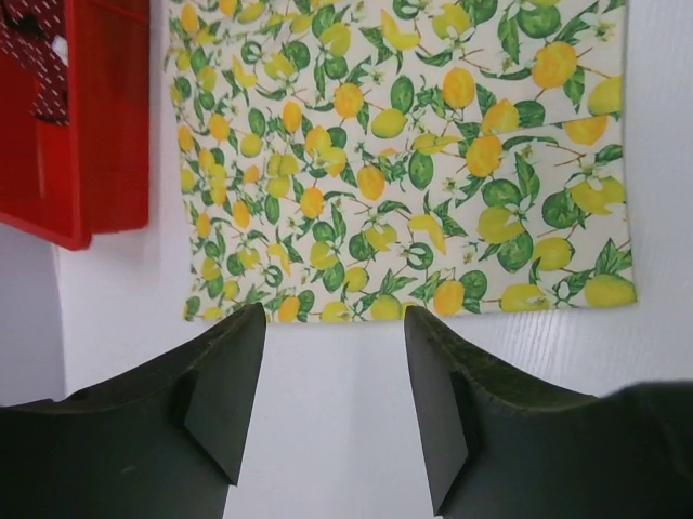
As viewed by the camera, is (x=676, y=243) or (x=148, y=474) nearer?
(x=148, y=474)

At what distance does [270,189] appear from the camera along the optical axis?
320mm

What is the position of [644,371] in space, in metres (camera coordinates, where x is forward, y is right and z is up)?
(0.210, 0.148, -0.053)

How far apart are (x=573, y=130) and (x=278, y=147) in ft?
0.631

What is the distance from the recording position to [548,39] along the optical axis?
0.210m

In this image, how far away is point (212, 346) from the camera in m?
0.101

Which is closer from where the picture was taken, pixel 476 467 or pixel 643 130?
pixel 476 467

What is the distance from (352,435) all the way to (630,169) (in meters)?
0.244

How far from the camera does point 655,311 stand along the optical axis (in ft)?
0.670

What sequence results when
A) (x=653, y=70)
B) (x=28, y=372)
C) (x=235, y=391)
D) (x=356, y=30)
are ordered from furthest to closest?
1. (x=28, y=372)
2. (x=356, y=30)
3. (x=653, y=70)
4. (x=235, y=391)

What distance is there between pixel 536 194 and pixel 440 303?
0.276 feet

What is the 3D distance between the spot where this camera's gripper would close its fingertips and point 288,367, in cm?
20.2

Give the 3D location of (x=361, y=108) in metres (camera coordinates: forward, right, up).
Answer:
(0.270, 0.007, 0.100)

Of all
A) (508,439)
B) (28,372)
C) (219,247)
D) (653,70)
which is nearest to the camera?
(508,439)

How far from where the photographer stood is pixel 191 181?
36.7 cm

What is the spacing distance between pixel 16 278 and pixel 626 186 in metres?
0.688

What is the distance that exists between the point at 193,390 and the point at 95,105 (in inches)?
14.98

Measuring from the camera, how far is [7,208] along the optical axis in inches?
17.80

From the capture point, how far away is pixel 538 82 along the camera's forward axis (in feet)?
0.707

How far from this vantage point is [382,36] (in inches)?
10.08

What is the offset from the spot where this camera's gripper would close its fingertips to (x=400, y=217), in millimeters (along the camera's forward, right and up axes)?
(119, 38, 46)

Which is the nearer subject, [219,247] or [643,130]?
[643,130]

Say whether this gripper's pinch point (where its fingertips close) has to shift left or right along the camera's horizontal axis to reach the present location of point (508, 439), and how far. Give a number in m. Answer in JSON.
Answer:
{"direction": "right", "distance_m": 0.026}

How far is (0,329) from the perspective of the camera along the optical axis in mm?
559

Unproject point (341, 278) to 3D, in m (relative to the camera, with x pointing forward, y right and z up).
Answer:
(0.298, -0.006, -0.009)

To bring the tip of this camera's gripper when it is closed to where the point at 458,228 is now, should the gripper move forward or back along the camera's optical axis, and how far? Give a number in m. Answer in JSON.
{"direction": "forward", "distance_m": 0.099}

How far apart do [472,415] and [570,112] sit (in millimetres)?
197
